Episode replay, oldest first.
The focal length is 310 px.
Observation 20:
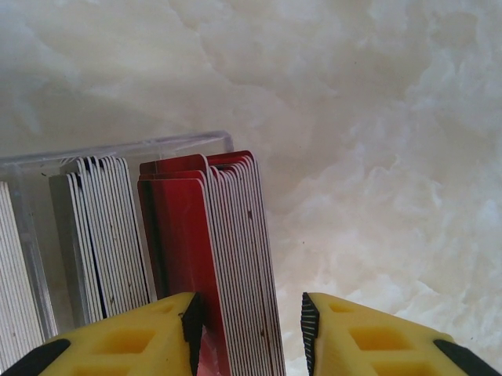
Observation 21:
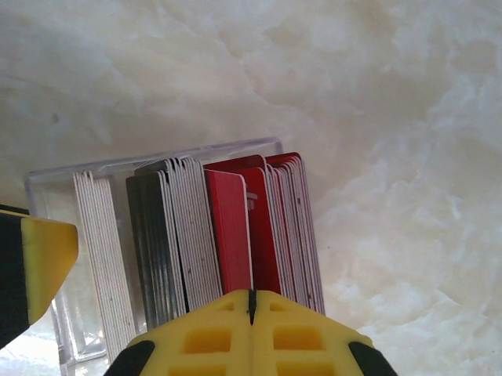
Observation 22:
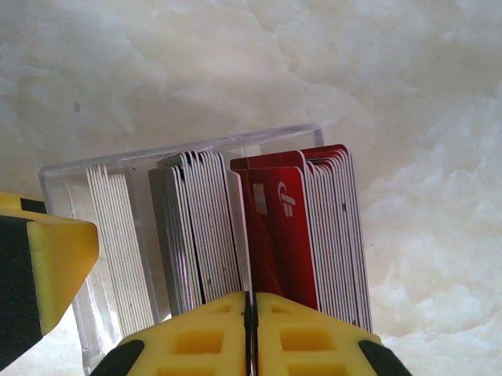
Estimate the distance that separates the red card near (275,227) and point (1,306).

7.8cm

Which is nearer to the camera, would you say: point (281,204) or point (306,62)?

point (281,204)

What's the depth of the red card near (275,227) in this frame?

9.5cm

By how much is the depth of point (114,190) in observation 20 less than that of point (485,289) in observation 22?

9.6cm

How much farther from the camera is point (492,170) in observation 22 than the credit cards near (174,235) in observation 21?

6.8cm

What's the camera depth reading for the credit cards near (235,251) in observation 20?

8.4cm

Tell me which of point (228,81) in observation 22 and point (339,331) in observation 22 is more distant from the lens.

point (228,81) in observation 22

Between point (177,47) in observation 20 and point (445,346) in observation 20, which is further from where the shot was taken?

point (177,47) in observation 20

